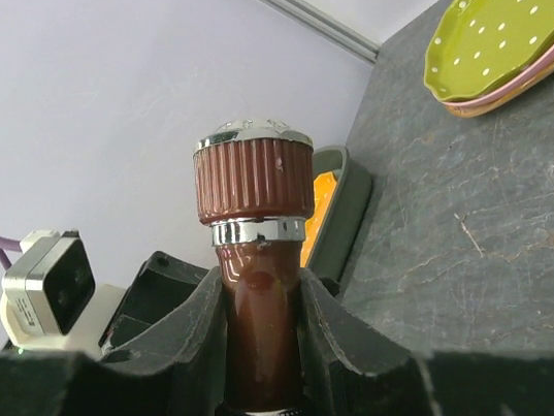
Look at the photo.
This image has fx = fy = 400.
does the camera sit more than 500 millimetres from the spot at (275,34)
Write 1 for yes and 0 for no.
1

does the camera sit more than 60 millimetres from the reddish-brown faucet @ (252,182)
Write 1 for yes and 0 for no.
1

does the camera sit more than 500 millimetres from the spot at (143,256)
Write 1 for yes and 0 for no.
1

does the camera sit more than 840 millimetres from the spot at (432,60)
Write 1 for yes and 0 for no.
0

